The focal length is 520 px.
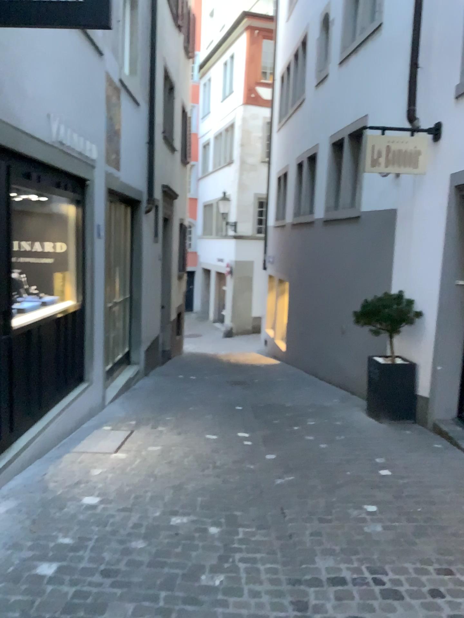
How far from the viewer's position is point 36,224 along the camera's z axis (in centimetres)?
401

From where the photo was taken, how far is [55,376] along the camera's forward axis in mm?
4605

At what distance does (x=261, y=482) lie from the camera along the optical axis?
3.80 metres

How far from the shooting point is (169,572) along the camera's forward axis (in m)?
2.49

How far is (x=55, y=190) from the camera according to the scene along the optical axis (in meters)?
4.45

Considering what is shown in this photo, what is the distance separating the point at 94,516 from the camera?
3033mm

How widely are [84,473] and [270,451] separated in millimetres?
1644

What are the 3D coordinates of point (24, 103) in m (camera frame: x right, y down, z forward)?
(-1.43, -1.37, 3.57)

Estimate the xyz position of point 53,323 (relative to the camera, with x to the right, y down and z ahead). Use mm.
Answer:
(-1524, 183, 4441)

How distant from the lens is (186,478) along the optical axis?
3.80 metres

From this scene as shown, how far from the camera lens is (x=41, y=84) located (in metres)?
3.85

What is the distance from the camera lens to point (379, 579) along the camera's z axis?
98.7 inches

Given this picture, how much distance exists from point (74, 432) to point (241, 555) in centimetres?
257

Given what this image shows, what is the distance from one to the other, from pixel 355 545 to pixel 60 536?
160 centimetres

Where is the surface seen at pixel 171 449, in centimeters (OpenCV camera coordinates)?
(-51, 127, 447)

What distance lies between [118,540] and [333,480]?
1.76 metres
